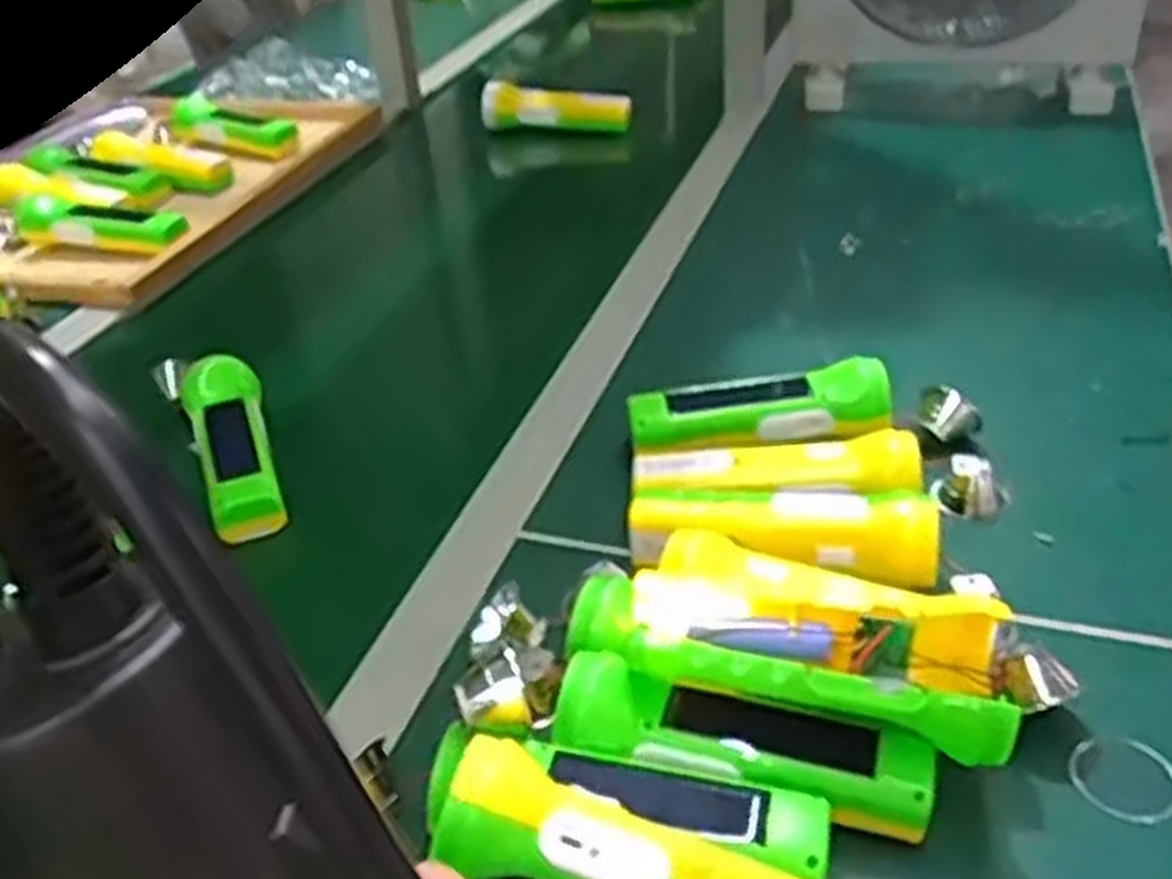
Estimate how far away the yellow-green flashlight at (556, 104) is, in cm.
132.6
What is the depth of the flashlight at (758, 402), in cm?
72.1
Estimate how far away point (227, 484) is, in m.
0.73
